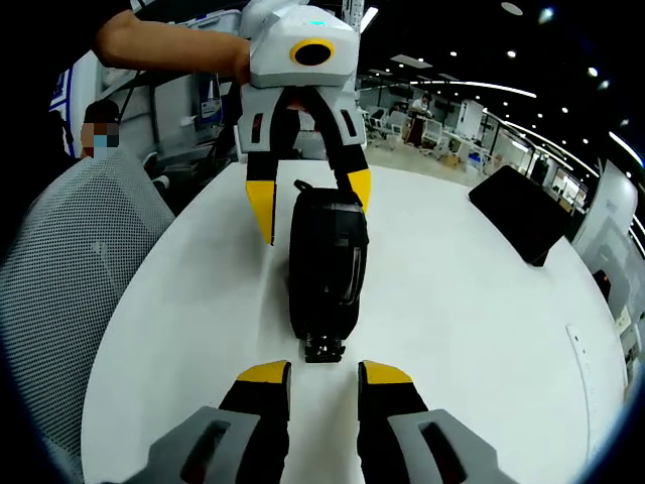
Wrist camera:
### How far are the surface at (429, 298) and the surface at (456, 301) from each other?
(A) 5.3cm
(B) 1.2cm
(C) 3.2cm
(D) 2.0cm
C

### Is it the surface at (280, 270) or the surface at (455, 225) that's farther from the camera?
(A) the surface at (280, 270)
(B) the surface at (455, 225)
B

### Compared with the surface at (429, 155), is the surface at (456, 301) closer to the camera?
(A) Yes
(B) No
A

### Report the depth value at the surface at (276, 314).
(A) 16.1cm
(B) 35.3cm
A

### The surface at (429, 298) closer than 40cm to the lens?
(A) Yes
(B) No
A

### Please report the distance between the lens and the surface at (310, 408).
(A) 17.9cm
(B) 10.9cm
B

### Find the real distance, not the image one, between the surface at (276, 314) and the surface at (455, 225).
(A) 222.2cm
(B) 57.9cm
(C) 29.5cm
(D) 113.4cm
C

